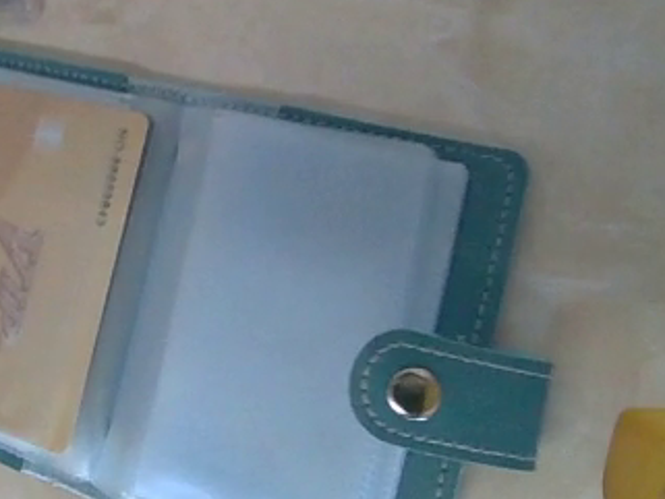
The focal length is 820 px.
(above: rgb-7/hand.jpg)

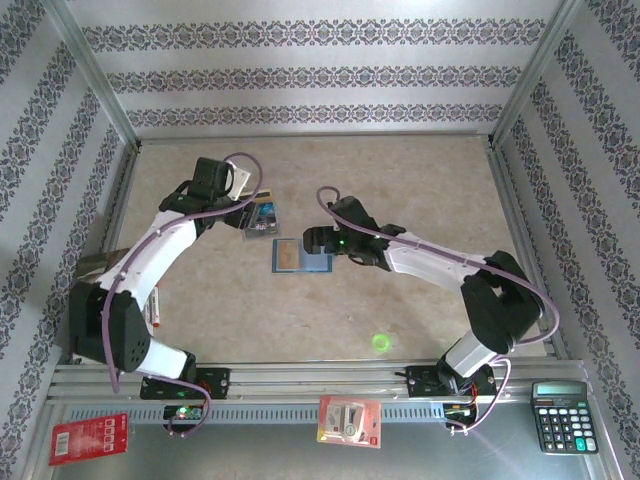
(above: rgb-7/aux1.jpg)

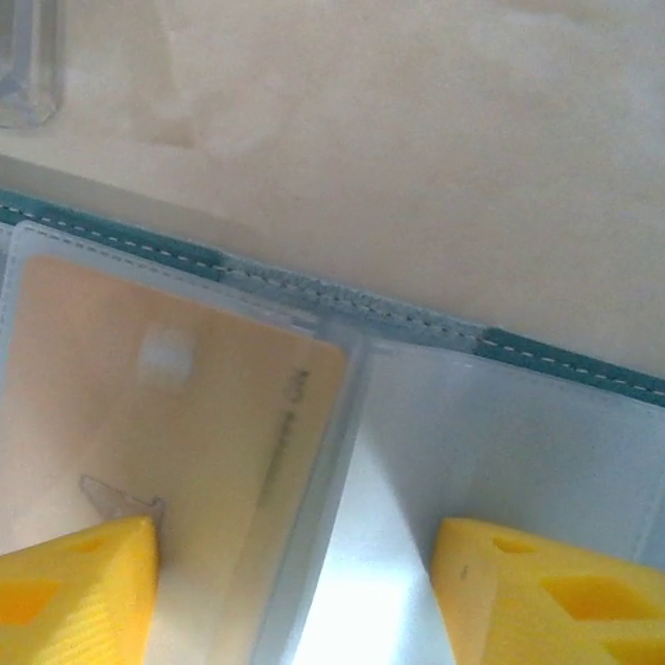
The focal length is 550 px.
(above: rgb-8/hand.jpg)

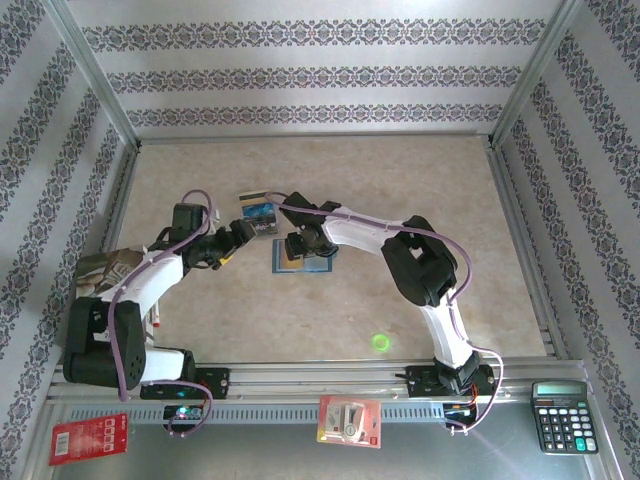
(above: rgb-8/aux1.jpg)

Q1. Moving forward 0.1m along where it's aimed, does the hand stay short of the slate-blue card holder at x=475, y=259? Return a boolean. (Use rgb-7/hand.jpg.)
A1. False

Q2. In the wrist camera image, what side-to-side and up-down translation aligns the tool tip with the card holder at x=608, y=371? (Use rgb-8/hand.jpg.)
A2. Along its own axes, the gripper should go toward the card holder at x=608, y=371 by 0.047m to the right and 0.031m up.

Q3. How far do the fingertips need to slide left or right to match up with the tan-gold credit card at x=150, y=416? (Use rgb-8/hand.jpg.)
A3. The side offset from the fingertips to the tan-gold credit card at x=150, y=416 works out to 0.025m to the left.

